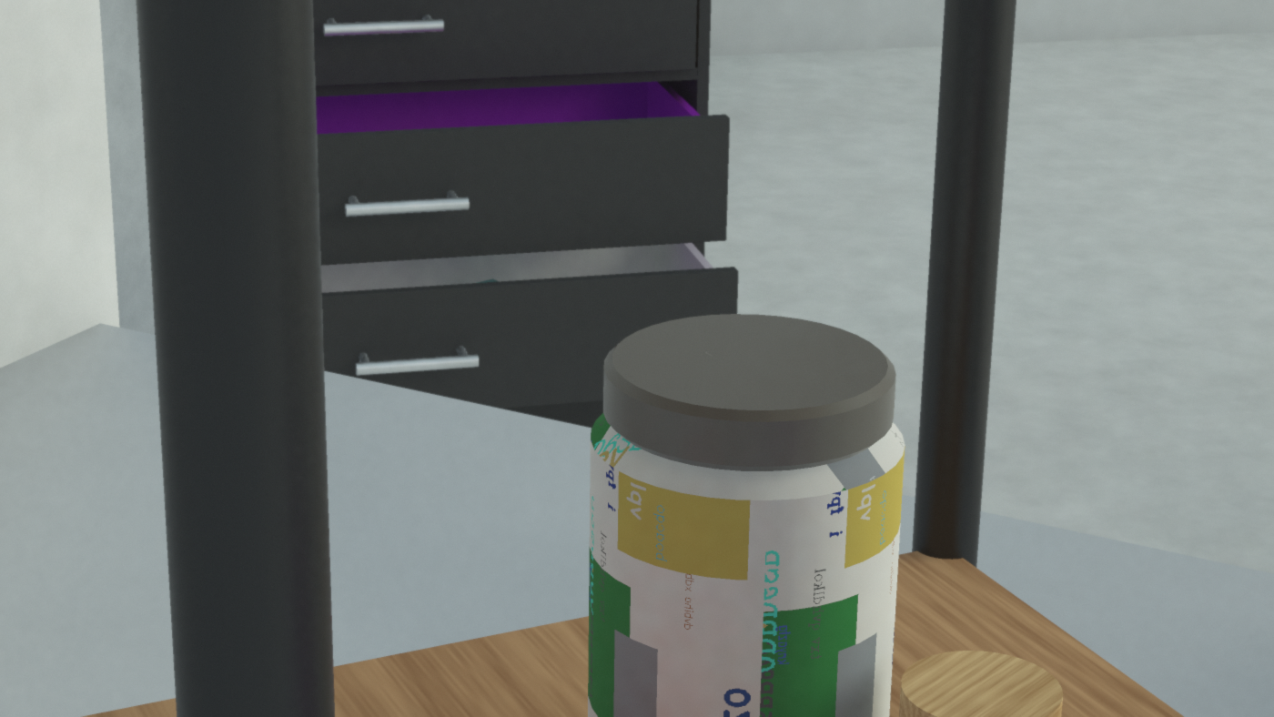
- Is it the surface at (x=1137, y=399) or the jar @ (x=743, y=522) that's farther from the camera? Answer in a sentence.
- Depth comparison of the surface at (x=1137, y=399) and the jar @ (x=743, y=522): the farther is the surface at (x=1137, y=399).
- Is it the surface at (x=945, y=527) or the surface at (x=788, y=86) that's farther from the camera? Answer in a sentence.
- Depth comparison of the surface at (x=945, y=527) and the surface at (x=788, y=86): the farther is the surface at (x=788, y=86).
- Is it the surface at (x=401, y=16) or the surface at (x=904, y=571) that's farther from the camera? Answer in a sentence.
- Depth comparison of the surface at (x=401, y=16) and the surface at (x=904, y=571): the farther is the surface at (x=401, y=16).
- Is it the surface at (x=773, y=366) or the surface at (x=936, y=645) that's farther from the camera? Answer in a sentence.
- Depth comparison of the surface at (x=773, y=366) and the surface at (x=936, y=645): the farther is the surface at (x=936, y=645).
- How distant is the surface at (x=1137, y=399) from the surface at (x=773, y=366)? Answer in a sentence.
- The 3D distance between the surface at (x=773, y=366) and the surface at (x=1137, y=399) comes to 2159 mm.
- The surface at (x=788, y=86) to the jar @ (x=743, y=522), how far? Answer in a sentence.
- In the real scene, the surface at (x=788, y=86) and the jar @ (x=743, y=522) are separated by 3450 mm, point to point.
- How far are the surface at (x=936, y=645) and the surface at (x=401, y=16) from each other? Reply in plain English.
- Straight-line distance, the surface at (x=936, y=645) to the surface at (x=401, y=16): 1613 mm.
- In the actual world, the surface at (x=945, y=527) is how far from the surface at (x=904, y=571)? Answer in a sentence.
- Taking depth into account, the surface at (x=945, y=527) and the surface at (x=904, y=571) are 20 mm apart.
